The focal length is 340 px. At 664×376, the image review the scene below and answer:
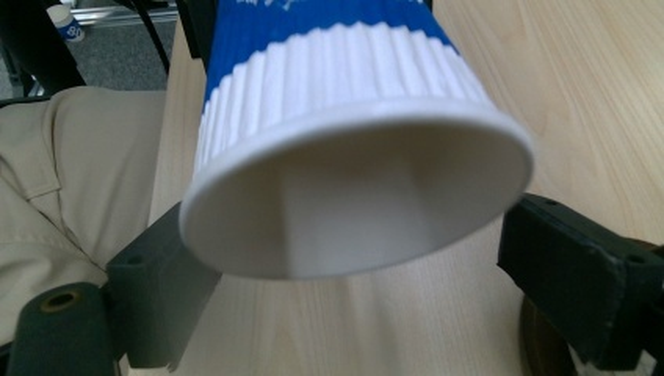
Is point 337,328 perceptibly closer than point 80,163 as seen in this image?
Yes

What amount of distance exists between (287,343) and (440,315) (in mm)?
75

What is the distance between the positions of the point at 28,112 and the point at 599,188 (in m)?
0.430

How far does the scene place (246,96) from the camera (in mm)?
60

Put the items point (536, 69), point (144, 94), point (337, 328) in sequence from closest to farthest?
point (337, 328), point (536, 69), point (144, 94)

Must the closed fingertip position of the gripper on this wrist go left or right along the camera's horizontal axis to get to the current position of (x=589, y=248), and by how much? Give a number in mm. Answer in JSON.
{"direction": "right", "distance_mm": 42}

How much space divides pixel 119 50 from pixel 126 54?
0.029m

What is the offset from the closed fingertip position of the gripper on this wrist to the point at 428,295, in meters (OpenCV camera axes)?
(0.040, 0.048, 0.058)

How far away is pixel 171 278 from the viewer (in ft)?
0.222

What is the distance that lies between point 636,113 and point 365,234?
22.9cm

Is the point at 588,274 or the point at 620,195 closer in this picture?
the point at 588,274

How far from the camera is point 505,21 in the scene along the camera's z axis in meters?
0.257

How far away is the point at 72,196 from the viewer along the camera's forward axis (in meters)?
0.273

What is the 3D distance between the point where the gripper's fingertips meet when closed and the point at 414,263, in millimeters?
80

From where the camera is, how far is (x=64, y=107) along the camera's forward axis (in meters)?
0.294

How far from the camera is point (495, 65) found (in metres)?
0.238

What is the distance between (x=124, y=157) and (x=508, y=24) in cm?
32.8

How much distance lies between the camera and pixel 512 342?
0.161m

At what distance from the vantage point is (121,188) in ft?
0.941

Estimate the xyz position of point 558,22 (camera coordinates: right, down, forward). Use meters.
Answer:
(0.173, -0.126, 0.257)

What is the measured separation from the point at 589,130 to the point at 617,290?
197 mm

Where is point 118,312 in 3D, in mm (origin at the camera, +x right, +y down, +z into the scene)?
(-41, 24, 65)

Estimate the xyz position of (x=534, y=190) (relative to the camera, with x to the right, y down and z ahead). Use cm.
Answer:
(11.8, 0.2, 19.6)

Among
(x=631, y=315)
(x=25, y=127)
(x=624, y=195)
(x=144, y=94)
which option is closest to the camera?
(x=631, y=315)

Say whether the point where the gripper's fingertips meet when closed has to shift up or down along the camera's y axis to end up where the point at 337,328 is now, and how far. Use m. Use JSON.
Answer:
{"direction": "down", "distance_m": 0.061}

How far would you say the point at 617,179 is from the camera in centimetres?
19.9
